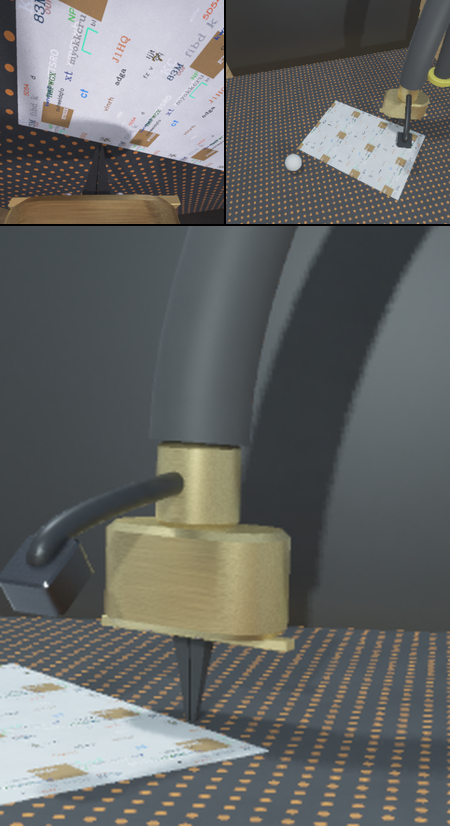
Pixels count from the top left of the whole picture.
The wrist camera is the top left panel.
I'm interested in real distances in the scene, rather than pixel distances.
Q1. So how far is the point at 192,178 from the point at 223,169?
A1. The distance is about 4.4 centimetres.

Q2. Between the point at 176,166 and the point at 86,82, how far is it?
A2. My estimate is 16.8 centimetres.

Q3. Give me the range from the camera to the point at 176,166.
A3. The point at 176,166 sits about 17.8 centimetres away.

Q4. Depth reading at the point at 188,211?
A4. 32.7 centimetres or so.

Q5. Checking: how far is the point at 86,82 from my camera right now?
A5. The camera is 9.3 centimetres from the point at 86,82.

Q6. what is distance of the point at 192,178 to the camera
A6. Estimated at 20.6 centimetres.

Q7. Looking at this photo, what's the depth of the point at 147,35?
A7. 7.6 centimetres, roughly.

